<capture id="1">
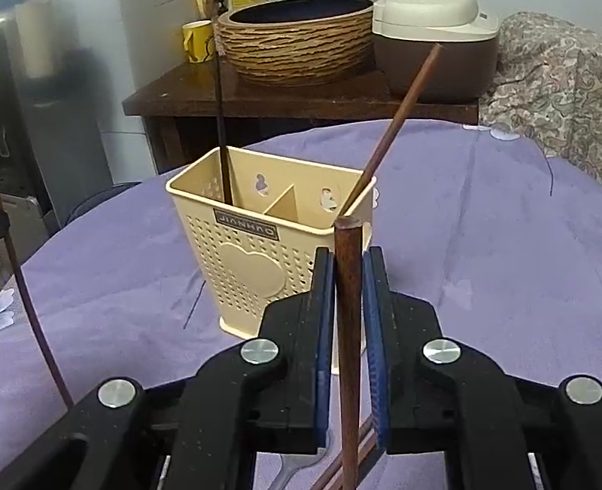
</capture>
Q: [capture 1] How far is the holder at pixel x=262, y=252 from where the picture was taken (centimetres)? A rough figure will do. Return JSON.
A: {"answer_cm": 31}
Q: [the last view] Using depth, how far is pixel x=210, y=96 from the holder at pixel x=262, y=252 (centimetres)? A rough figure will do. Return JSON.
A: {"answer_cm": 73}
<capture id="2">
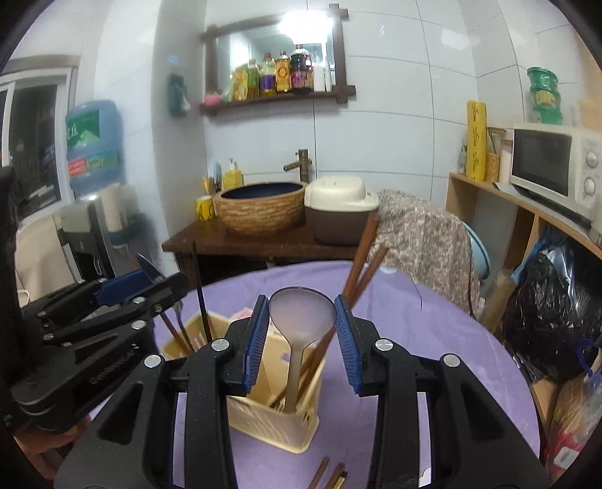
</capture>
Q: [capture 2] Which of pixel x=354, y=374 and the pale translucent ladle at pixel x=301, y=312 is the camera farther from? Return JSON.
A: {"answer": "pale translucent ladle at pixel x=301, y=312"}
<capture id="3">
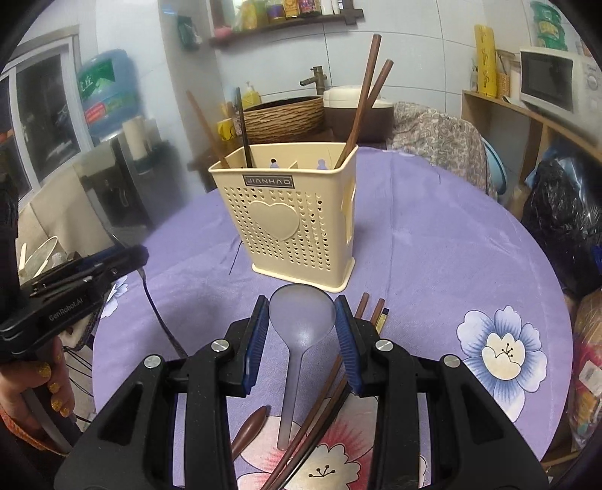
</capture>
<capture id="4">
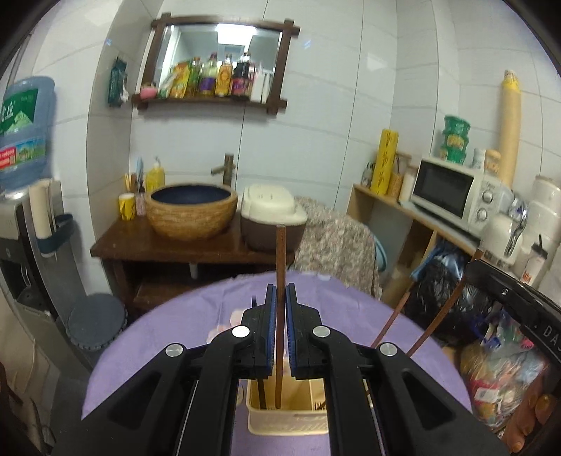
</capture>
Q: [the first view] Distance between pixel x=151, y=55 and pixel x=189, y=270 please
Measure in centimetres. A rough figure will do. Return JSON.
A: {"answer_cm": 82}
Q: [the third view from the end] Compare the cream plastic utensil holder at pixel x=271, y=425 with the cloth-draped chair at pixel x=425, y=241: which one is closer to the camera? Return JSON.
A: {"answer": "cream plastic utensil holder"}
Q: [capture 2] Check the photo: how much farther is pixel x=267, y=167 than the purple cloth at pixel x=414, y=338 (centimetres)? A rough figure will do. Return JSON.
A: {"answer_cm": 77}
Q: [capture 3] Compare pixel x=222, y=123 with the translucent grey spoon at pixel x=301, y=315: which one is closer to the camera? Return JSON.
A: {"answer": "translucent grey spoon at pixel x=301, y=315"}
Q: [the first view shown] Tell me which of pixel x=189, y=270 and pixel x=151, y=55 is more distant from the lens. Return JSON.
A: {"answer": "pixel x=151, y=55"}
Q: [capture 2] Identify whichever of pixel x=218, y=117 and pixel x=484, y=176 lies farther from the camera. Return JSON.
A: {"answer": "pixel x=218, y=117"}
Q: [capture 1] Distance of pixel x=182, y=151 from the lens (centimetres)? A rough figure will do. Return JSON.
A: {"answer_cm": 106}
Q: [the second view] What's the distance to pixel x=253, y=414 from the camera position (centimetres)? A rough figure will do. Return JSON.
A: {"answer_cm": 15}
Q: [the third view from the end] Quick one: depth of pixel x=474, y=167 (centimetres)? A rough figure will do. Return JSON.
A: {"answer_cm": 76}
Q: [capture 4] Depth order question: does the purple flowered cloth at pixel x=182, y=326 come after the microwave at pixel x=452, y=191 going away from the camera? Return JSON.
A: {"answer": false}
